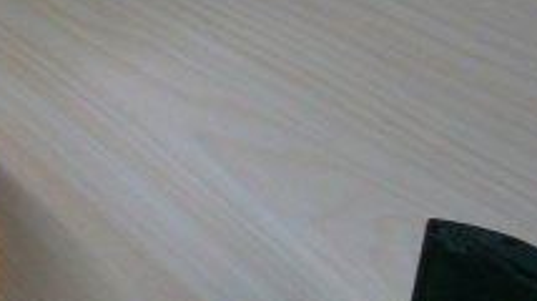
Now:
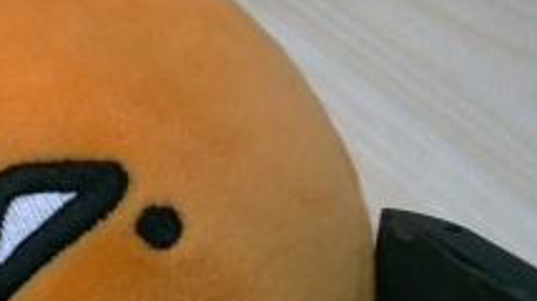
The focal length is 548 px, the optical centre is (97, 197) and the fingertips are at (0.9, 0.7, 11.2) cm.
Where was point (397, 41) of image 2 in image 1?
[102, 91]
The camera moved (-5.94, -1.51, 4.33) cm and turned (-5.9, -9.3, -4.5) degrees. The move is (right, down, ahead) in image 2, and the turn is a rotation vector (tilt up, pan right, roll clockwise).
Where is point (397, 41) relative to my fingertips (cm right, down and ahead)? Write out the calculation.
Match in image 1: (102, 91)
Lens distortion: small
Corrected for the turn = (102, 91) rotated by (5.9, 9.3, 4.5) degrees = (204, 33)
Parallax in x = 204 - 397 = -193 px
Pixels from centre = 204 - 97 = 107 px
Depth = (focal length * move right - pixels from centre * move ahead) / parallax = (548 * (-5.94) - 107 * 4.33) / (-193) = (-3255.12 - 463.31) / (-193) = -3718.43 / (-193) = 19.3 cm
Right of the camera ≈ 10.7 cm
Down from the camera ≈ -5.6 cm
Offset = (right, down, depth) - fingertips = (10.7, -5.6, 19.3) - (0.9, 0.7, 11.2) = (9.8, -6.3, 8.1) cm
Between the fingers? no
